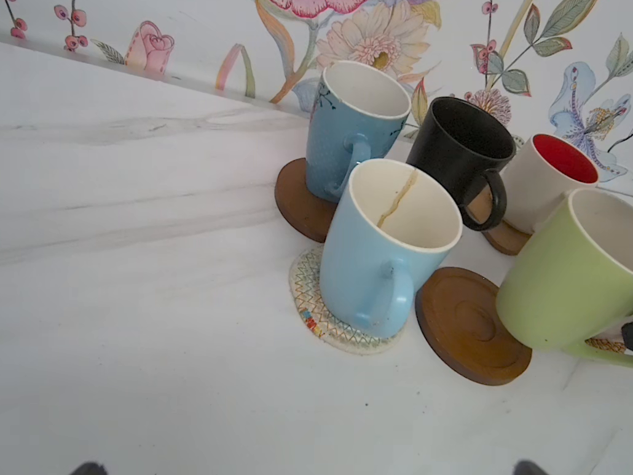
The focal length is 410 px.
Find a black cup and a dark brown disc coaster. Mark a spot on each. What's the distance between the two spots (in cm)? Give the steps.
Black cup: pixel (476, 159), depth ≈ 35.6 cm
Dark brown disc coaster: pixel (464, 330), depth ≈ 36.1 cm
Offset in the image plane ≈ 13.9 cm
Depth offset = 36.1 − 35.6 = 0.5 cm
Straight-line distance = √(offset in the image plane² + depth offset²) = √(13.9² + 0.5²) = 13.9 cm
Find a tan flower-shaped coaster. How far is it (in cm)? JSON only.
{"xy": [329, 328], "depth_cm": 32.4}
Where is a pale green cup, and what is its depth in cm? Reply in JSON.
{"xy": [595, 271], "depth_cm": 25.8}
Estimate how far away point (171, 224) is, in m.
0.349
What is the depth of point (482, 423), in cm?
32.0
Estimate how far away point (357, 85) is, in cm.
37.7
